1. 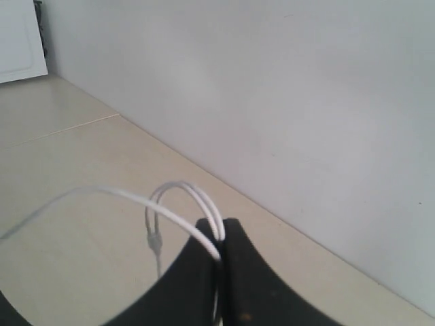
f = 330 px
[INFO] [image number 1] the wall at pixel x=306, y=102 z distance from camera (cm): 52.1
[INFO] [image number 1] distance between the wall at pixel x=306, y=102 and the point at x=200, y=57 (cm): 24.1
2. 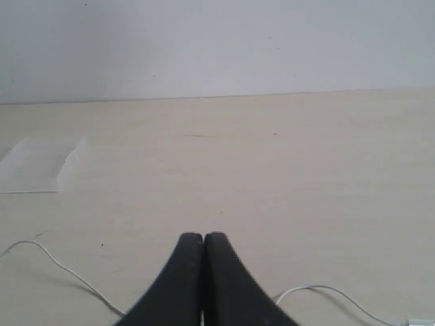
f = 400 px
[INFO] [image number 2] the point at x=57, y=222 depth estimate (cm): 42.9
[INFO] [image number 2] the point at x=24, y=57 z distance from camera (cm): 66.9
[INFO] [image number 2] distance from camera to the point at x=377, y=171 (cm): 49.9
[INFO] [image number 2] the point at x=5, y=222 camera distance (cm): 43.0
